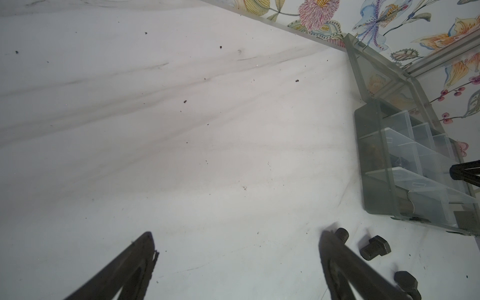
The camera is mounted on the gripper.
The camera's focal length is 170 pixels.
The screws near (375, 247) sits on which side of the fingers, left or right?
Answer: Right.
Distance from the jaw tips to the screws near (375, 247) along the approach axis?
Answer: 97 millimetres.
